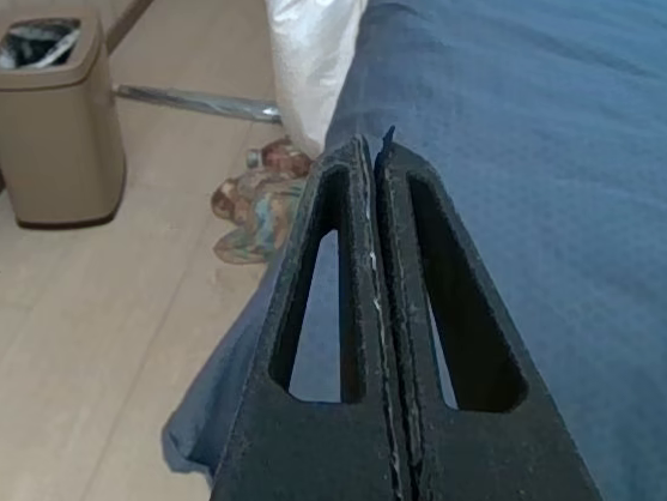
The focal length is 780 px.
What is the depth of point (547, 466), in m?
0.076
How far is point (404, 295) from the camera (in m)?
0.096
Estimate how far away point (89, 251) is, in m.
1.031
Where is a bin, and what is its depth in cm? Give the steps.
Pixel: (48, 106)
Endpoints: (31, 9), (67, 226)
Size in pixels = √((67 - 31)² + (226 - 9)²) = 220 px
True size ≈ 29.8 cm
Depth = focal length · true size / size in pixels = 780 · 29.8 / 220 = 105.7 cm
